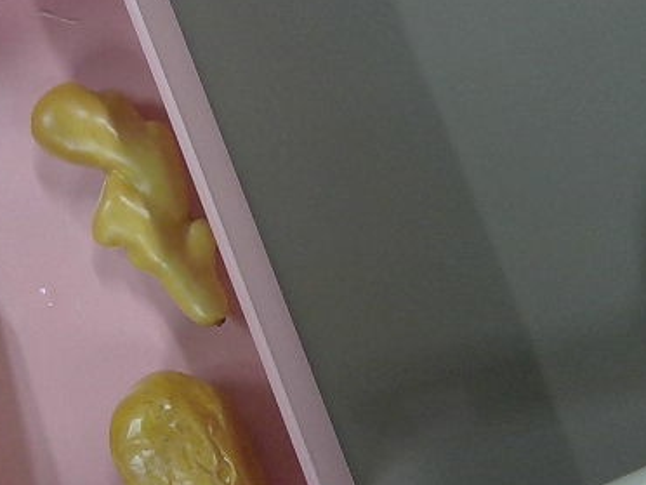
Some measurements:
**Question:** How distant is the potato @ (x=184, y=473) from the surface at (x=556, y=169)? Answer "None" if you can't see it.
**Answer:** About 21.3 cm

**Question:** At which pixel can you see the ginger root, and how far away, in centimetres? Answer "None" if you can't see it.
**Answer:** (x=139, y=199), 36.7 cm

